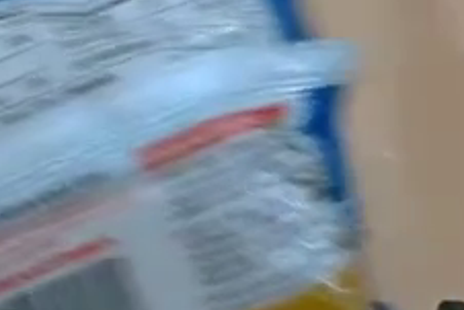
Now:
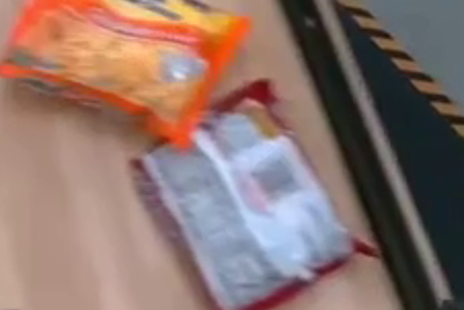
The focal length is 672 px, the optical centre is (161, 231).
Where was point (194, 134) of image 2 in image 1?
out of view
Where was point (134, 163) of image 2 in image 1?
out of view
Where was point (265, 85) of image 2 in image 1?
out of view
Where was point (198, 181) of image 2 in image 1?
out of view
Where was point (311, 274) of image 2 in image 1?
out of view
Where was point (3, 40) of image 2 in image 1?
out of view
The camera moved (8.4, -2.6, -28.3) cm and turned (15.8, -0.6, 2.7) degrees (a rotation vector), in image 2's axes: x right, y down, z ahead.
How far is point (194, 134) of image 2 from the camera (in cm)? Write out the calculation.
Match in image 1: out of view, so can't triangulate
Estimated depth ≈ 44.9 cm
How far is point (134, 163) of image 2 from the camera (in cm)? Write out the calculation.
Match in image 1: out of view, so can't triangulate
Estimated depth ≈ 46.5 cm
